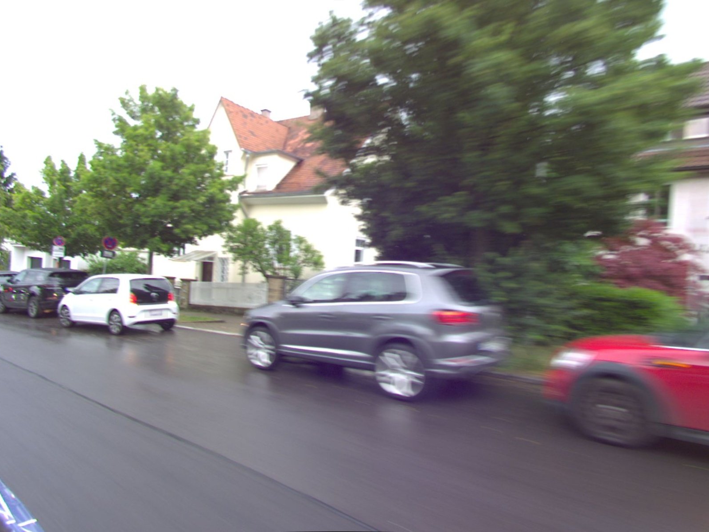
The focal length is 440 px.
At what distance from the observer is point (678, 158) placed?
6.06 metres

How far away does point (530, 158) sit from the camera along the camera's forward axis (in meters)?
6.42

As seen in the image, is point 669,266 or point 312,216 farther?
point 312,216

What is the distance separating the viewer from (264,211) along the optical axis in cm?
2086

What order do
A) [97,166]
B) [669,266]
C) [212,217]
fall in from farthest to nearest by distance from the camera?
[212,217], [97,166], [669,266]

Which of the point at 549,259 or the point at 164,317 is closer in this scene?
the point at 549,259

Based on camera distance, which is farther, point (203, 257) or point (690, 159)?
point (203, 257)

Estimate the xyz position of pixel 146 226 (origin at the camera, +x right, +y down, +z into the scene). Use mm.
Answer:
(-6616, -1211, 13815)

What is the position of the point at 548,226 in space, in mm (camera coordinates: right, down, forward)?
(3498, -687, 8081)

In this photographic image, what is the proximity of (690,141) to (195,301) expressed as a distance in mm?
18167

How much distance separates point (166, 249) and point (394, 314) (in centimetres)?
1097

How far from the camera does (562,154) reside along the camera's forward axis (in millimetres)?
6297

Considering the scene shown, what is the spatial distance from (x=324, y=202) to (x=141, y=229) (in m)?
7.31

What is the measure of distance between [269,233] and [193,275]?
27.9 feet

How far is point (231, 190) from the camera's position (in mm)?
16197

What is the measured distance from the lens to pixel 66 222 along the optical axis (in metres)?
18.9

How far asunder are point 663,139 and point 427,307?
382 cm

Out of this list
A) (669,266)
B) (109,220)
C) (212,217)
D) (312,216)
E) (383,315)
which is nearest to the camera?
(383,315)

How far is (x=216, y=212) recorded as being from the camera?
15631mm

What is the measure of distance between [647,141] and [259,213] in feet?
57.3

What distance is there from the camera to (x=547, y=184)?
6727 mm

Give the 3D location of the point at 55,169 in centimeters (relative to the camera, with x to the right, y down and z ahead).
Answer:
(-1367, -428, 1979)

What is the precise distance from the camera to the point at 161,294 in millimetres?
11416
